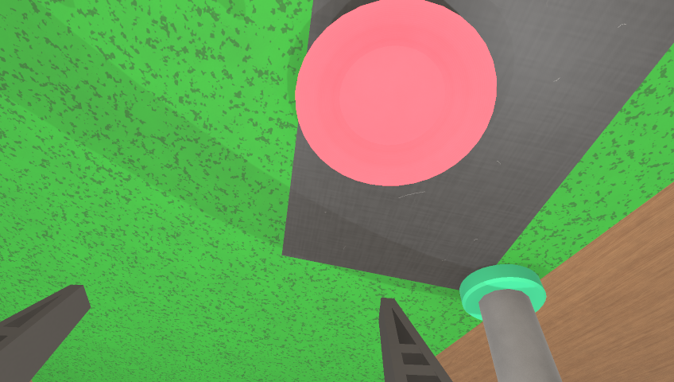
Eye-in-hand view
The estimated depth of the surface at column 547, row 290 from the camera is 154.2cm.
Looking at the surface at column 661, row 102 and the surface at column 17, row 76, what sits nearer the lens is the surface at column 661, row 102.
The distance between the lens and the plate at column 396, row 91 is 25.6cm.
